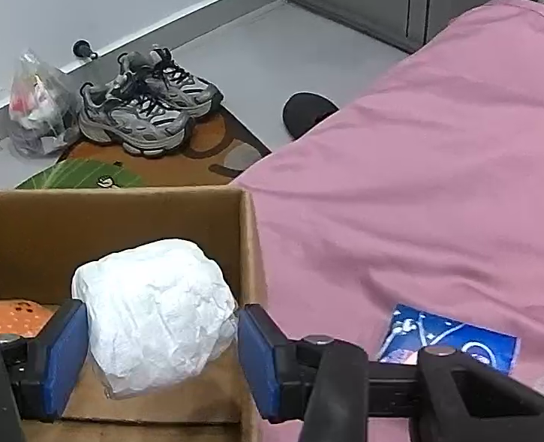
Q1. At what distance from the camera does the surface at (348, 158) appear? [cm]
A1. Around 39.5 cm.

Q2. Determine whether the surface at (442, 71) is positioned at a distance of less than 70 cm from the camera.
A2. yes

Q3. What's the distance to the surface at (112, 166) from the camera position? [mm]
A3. Looks like 1101 mm.

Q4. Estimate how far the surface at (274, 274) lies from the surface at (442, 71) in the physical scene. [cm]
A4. Close to 25.0 cm.

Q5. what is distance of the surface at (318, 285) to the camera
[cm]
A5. The depth is 32.8 cm.

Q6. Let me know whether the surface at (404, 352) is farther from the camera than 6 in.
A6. yes

